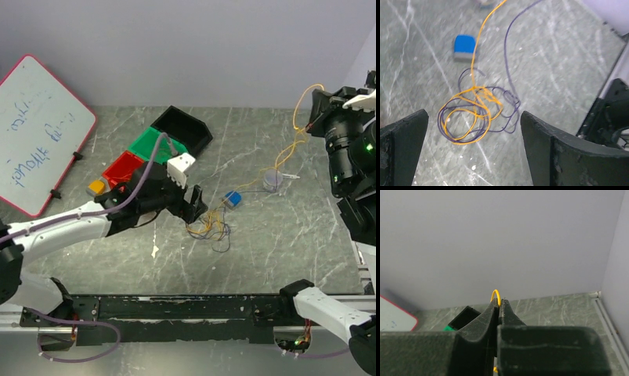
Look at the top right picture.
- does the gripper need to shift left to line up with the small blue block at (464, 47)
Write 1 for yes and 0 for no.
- 1
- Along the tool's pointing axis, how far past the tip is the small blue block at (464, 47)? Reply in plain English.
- Approx. 19 cm.
